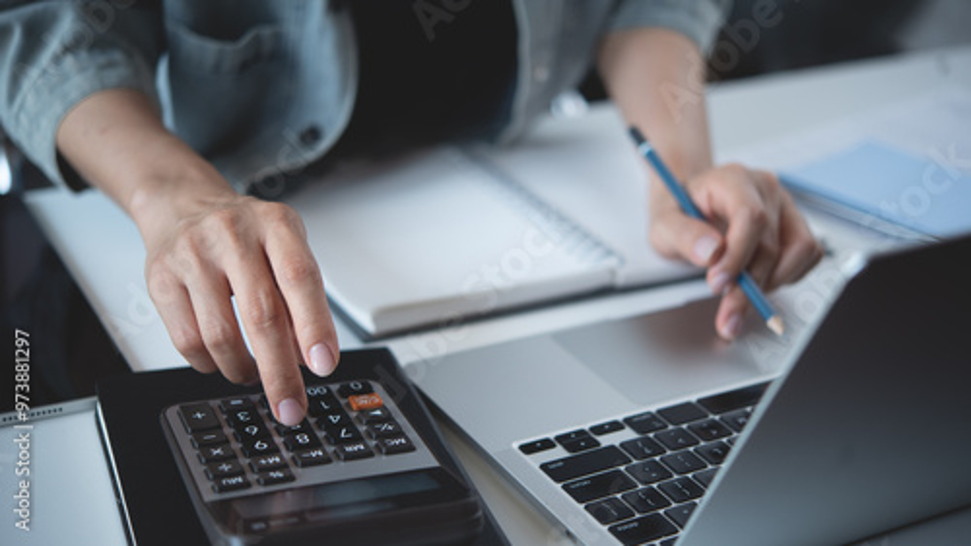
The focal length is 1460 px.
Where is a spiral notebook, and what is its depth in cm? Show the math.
Location: (484, 228)
Edges: (317, 255), (643, 204)
Span in the image = √((643 − 317)² + (255 − 204)²) = 330 px
True span ≈ 21.2 cm
Depth = focal length × true span ÷ span in the image = 1460 × 21.2 ÷ 330 = 93.8 cm
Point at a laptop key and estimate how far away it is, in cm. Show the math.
Location: (585, 463)
Edges: (540, 469), (630, 457)
Span in the image = √((630 − 540)² + (469 − 457)²) = 91 px
True span ≈ 4.4 cm
Depth = focal length × true span ÷ span in the image = 1460 × 4.4 ÷ 91 = 70.6 cm
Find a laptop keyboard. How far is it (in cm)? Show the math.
Location: (649, 463)
Edges: (569, 496), (768, 383)
Span in the image = √((768 − 569)² + (496 − 383)²) = 229 px
True span ≈ 11.1 cm
Depth = focal length × true span ÷ span in the image = 1460 × 11.1 ÷ 229 = 70.8 cm
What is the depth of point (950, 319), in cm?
60.6
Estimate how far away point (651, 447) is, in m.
0.728
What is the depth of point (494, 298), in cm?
85.7
